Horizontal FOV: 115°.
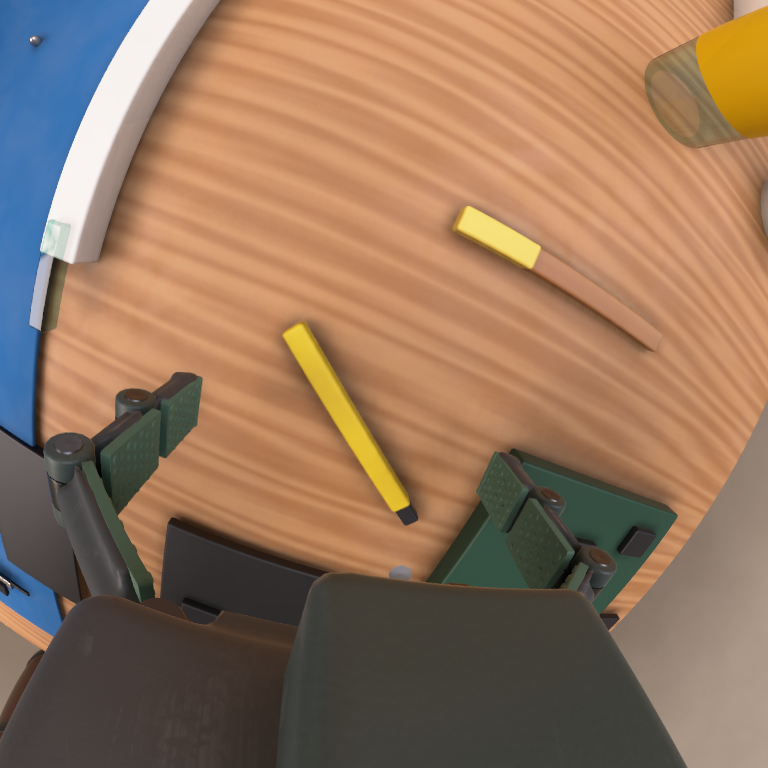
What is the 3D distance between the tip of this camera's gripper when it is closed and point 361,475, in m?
0.057

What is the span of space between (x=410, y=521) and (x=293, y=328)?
13.1cm

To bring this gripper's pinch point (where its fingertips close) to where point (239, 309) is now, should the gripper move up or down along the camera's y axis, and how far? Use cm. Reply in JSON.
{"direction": "up", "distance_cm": 6.4}

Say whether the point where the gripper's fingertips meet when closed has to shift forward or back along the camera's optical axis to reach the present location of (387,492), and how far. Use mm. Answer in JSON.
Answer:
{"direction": "forward", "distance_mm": 40}

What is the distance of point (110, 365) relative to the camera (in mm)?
186

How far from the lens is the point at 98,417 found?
0.195m

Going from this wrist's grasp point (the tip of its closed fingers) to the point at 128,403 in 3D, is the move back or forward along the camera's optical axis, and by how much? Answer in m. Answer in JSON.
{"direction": "back", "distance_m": 0.059}

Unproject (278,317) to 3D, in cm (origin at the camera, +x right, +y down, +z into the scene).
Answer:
(-5.4, -3.4, 18.8)

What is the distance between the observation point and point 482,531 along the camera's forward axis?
213 mm

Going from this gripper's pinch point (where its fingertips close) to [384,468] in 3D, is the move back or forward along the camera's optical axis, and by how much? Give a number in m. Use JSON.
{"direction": "forward", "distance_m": 0.035}

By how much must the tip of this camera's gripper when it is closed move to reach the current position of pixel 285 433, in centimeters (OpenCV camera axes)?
(-3.8, 0.2, 3.8)

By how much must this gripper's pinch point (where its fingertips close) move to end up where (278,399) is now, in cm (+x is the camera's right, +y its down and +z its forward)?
(-4.0, -1.7, 3.1)

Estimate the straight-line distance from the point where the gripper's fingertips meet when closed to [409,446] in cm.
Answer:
5.6

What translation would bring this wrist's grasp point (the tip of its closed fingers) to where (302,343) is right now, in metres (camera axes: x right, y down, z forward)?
(-0.023, -0.045, 0.011)

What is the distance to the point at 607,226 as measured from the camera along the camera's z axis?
0.184m

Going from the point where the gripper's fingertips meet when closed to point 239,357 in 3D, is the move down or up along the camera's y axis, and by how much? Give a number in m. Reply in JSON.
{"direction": "up", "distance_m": 0.039}

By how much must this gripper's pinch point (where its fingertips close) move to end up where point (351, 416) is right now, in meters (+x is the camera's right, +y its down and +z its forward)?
(0.000, -0.009, 0.024)

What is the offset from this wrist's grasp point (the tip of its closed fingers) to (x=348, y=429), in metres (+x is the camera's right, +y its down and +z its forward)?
(-0.002, -0.002, 0.027)
